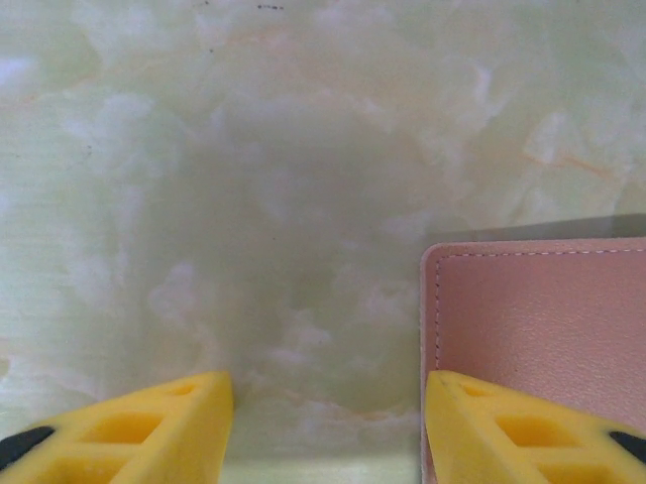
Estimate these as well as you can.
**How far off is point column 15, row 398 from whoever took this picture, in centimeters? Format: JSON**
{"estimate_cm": 9.2}

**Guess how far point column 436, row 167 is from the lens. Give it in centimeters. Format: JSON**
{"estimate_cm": 9.1}

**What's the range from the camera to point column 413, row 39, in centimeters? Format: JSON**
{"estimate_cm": 8.7}

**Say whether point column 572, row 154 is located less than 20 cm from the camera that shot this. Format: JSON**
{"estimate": true}

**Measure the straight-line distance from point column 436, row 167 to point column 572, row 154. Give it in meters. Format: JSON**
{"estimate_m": 0.033}

